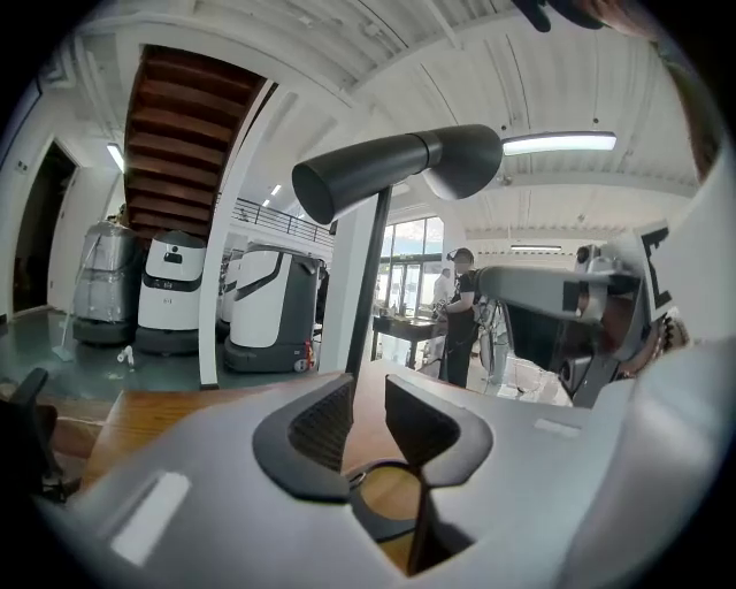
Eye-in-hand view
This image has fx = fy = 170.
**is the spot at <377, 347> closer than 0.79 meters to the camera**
no

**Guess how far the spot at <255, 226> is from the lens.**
about 5.13 meters

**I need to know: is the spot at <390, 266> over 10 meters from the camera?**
no

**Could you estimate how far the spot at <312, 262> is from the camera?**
about 1.44 meters

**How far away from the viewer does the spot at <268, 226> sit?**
about 5.80 meters

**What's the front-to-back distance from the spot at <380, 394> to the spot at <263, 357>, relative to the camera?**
about 0.66 meters

